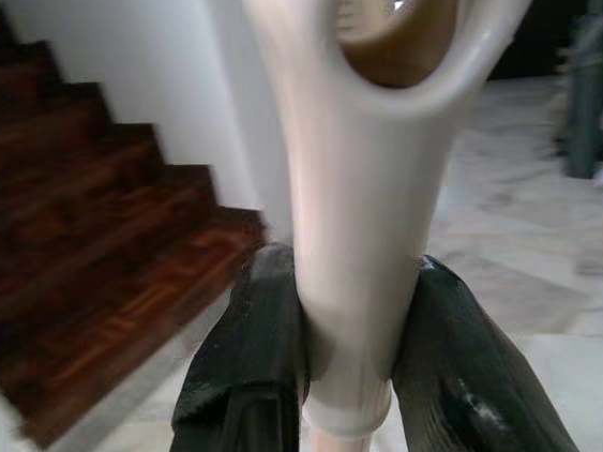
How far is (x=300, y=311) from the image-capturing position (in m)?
0.077

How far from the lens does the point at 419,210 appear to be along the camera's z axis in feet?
0.206

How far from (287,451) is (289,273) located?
32mm

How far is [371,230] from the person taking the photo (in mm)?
62

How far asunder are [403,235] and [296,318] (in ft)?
0.078

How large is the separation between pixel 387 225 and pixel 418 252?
1.0cm

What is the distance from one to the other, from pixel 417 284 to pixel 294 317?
23 millimetres

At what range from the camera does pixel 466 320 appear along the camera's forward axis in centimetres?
6.8

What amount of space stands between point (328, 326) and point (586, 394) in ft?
3.450

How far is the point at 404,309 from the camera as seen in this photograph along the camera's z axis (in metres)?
0.073

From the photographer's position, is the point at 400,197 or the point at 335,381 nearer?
the point at 400,197

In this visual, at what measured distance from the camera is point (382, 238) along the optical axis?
0.062m

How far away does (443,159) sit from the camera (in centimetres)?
6.1

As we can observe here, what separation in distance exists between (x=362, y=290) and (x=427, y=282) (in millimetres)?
16

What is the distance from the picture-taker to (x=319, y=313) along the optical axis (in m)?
0.075

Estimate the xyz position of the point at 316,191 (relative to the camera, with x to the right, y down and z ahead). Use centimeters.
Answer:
(0.2, -0.5, 6.2)

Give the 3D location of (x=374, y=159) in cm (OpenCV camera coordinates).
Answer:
(0.9, -0.9, 5.6)

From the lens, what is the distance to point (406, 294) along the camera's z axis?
7.1cm

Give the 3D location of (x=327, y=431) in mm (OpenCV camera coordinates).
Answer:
(6, 49, 102)
